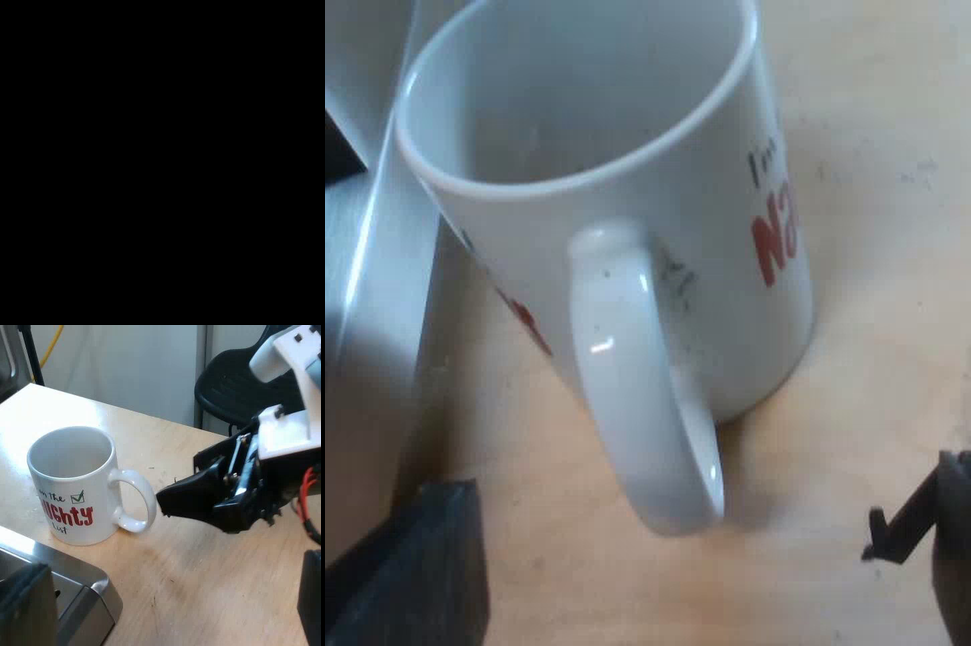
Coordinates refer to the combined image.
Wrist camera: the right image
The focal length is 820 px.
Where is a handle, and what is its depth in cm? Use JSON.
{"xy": [640, 390], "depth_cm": 14.7}
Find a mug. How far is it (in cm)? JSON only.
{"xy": [652, 202], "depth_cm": 16.0}
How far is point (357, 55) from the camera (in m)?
0.250
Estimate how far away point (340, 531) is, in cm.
18.8
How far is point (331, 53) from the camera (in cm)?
23.6
